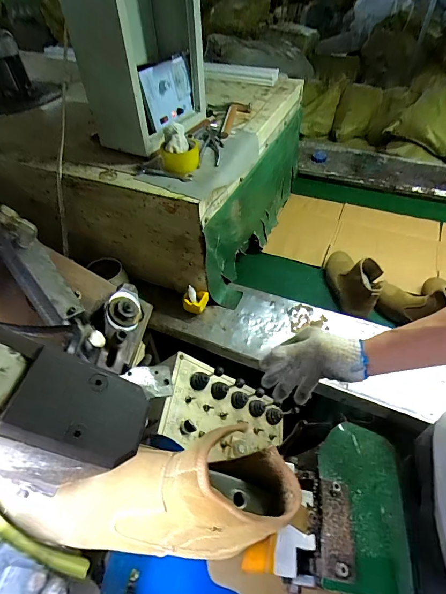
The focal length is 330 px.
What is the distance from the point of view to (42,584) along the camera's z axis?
10.08 inches

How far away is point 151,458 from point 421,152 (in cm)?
213.4

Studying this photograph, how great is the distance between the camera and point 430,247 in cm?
119.6

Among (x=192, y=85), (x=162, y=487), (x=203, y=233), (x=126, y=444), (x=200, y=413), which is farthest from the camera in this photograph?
(x=192, y=85)

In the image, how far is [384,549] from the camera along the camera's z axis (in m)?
0.352

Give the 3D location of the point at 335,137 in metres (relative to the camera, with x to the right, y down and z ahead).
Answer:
(0.745, -1.061, 2.211)

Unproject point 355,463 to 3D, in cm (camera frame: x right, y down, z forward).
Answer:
(15.9, 20.0, 40.1)

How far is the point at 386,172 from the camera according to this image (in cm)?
141.5

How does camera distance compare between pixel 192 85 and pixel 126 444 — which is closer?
pixel 126 444

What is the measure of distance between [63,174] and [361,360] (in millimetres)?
831

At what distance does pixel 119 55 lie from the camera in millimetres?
703

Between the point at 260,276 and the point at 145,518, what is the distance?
0.898 m

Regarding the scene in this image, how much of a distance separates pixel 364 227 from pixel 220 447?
0.963 m

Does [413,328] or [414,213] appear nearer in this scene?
[413,328]

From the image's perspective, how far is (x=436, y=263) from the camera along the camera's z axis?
116.8 centimetres

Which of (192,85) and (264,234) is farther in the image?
(264,234)

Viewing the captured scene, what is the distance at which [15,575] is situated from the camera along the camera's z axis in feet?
0.842

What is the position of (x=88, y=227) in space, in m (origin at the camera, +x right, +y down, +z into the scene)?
(-0.388, -0.202, 0.960)

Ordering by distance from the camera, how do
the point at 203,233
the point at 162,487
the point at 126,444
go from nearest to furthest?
the point at 126,444 → the point at 162,487 → the point at 203,233

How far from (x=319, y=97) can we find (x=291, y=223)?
1.265m

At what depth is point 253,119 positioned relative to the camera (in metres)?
1.044

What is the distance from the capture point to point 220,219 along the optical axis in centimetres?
85.8

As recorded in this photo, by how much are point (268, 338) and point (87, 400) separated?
2.531 ft
